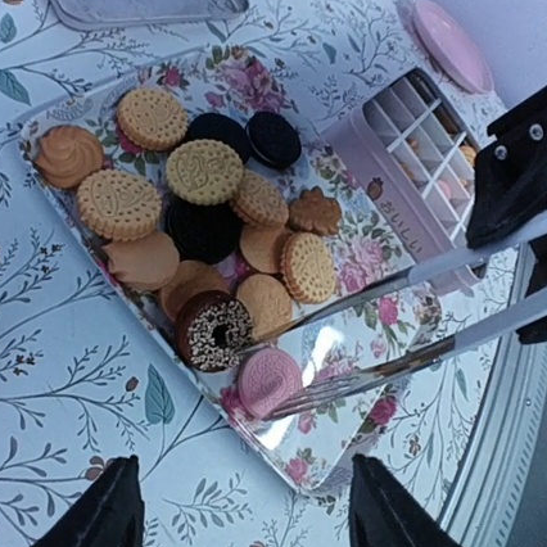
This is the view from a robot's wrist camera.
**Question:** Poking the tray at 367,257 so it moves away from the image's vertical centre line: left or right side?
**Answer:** Left.

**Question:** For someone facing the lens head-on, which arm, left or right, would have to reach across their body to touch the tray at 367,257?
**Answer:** Right.

